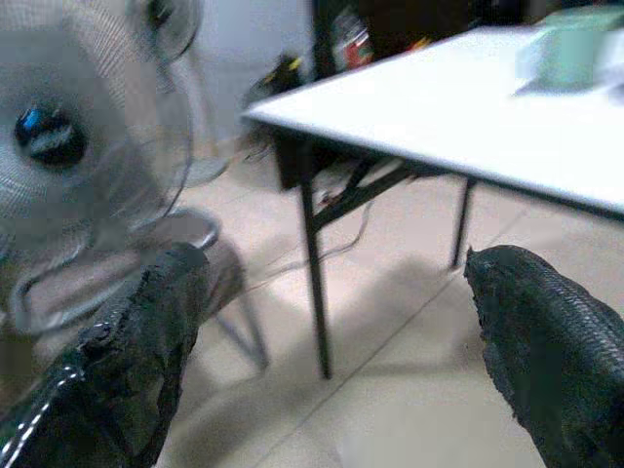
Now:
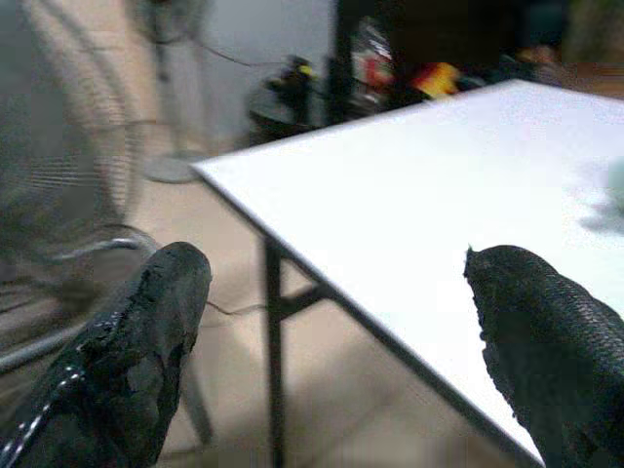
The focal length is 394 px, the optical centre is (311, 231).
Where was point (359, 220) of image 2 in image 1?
[367, 115]
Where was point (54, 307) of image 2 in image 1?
[135, 259]
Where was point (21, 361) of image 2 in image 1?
hidden
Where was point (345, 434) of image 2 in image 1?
[381, 346]
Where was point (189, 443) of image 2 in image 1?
[248, 374]
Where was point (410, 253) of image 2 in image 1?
[403, 121]
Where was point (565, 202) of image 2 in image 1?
[503, 84]
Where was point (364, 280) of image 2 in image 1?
[376, 134]
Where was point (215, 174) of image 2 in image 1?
[261, 113]
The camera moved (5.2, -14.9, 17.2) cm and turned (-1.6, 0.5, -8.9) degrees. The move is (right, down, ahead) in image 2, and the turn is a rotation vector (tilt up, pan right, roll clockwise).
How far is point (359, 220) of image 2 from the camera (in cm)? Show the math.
Match in image 1: (367, 115)
Lens distortion: small
Corrected for the turn = (367, 115) rotated by (1.6, -0.5, 8.9) degrees = (382, 113)
Shift in y = 113 - 220 = -107 px
Pixels from centre = 113 - 231 = -118 px
Depth = (focal length * move down - pixels from centre * move ahead) / shift = (394 * (-14.9) - (-118) * 17.2) / (-107) = (-5870.6 - (-2029.6)) / (-107) = -3841 / (-107) = 35.9 cm
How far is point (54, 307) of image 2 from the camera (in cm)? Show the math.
Match in image 1: (135, 259)
Lens distortion: small
Corrected for the turn = (135, 259) rotated by (1.6, -0.5, 8.9) degrees = (130, 220)
Shift in y = 220 - 307 = -87 px
Pixels from centre = 220 - 231 = -11 px
Depth = (focal length * move down - pixels from centre * move ahead) / shift = (394 * (-14.9) - (-11) * 17.2) / (-87) = (-5870.6 - (-189.2)) / (-87) = -5681.4 / (-87) = 65.3 cm
